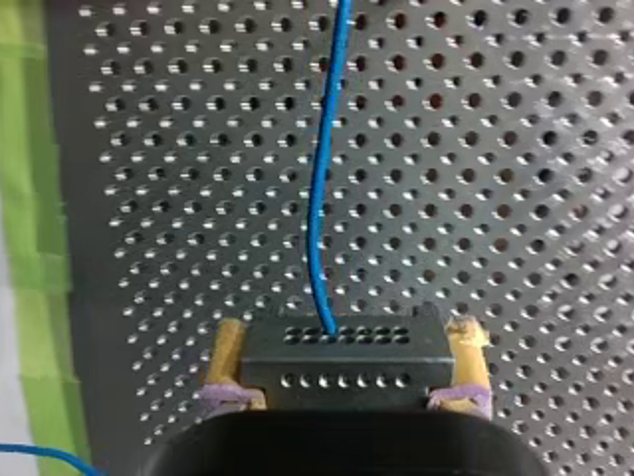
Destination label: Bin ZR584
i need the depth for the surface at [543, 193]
0.320 metres
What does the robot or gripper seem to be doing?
It seems to be handling or routing a blue cable over a perforated metal surface.
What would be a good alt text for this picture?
A gripper's-eye view of a blue cable running across a metal sheet full of holes.
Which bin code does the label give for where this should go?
The label says it should go to bin ZR584.
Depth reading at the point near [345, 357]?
0.114 metres
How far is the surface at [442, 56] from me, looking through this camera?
0.311 metres
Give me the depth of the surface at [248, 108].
0.338 metres
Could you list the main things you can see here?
Perforated metal sheet, blue cable, gripper, green tape
